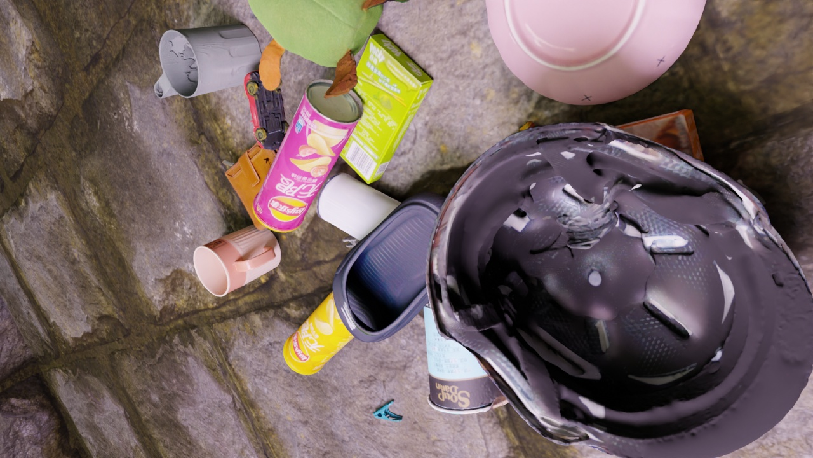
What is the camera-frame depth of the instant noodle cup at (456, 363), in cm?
67.7
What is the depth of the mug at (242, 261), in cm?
89.3
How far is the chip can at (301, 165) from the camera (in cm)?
71.5
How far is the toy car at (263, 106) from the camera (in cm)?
78.2
